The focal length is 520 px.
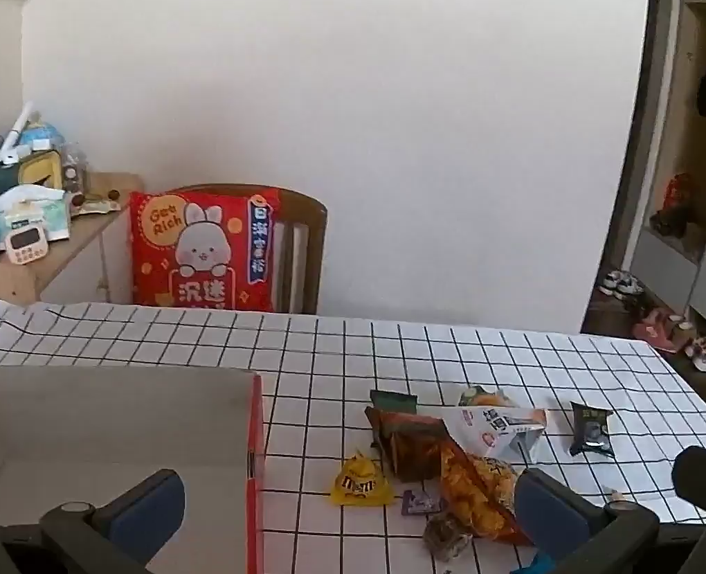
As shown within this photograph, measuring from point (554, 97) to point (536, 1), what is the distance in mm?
249

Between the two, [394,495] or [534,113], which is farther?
[534,113]

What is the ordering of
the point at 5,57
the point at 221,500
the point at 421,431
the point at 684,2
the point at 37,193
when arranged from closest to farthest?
the point at 221,500
the point at 421,431
the point at 37,193
the point at 5,57
the point at 684,2

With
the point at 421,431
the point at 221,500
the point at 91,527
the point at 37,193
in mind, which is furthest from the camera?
the point at 37,193

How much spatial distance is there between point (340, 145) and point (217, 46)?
1.235 ft

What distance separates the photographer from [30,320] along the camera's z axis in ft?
1.783

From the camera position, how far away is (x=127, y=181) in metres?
1.047

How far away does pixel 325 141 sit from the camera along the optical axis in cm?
120.7

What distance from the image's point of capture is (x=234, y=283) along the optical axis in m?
1.037

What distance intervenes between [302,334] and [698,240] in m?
2.642

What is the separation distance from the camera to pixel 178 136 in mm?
1181

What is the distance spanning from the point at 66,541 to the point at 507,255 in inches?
55.27

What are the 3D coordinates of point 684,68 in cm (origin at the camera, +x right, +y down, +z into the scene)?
(185.8, -130.4, 232.3)

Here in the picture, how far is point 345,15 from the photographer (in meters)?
1.046

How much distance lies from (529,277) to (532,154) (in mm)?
370

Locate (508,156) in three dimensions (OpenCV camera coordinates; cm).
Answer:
(38.5, -33.2, 123.3)

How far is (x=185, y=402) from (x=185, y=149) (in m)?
0.953

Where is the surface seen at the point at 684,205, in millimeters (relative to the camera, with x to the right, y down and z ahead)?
(1922, -529, 2558)

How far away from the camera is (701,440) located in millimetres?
416

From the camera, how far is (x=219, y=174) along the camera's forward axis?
1241 mm

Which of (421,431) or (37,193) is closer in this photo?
(421,431)

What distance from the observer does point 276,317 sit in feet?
1.823

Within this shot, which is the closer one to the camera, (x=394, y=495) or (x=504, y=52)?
(x=394, y=495)
